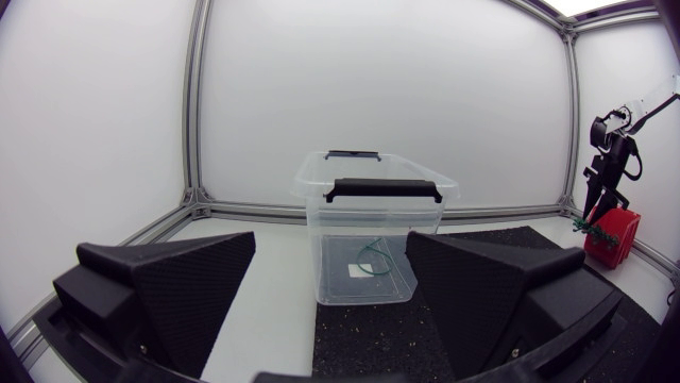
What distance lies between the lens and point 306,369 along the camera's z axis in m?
0.195

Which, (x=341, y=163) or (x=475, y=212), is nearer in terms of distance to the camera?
(x=341, y=163)

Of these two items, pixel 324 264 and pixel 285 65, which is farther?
pixel 285 65

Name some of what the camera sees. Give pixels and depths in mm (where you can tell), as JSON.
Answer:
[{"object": "red box", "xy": [613, 248]}, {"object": "bin", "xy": [383, 189], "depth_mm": 230}]

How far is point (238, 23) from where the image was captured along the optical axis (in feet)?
1.804

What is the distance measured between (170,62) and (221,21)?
20.4 cm

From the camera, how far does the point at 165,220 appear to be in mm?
459

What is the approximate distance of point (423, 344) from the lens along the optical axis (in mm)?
214

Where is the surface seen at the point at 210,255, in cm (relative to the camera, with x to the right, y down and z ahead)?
(-3.9, 2.7, 6.9)

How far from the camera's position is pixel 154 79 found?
16.22 inches

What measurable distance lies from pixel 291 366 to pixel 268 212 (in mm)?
432

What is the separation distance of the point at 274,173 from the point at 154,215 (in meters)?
0.334

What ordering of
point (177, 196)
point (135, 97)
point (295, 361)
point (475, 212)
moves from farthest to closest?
1. point (475, 212)
2. point (177, 196)
3. point (135, 97)
4. point (295, 361)

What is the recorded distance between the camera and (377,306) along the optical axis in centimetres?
29.1

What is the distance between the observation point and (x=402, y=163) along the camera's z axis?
442 mm

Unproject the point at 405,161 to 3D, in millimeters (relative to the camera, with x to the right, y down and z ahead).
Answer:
(140, -23, 432)

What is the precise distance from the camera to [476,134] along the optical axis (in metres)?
0.604

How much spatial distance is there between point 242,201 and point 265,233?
154 mm
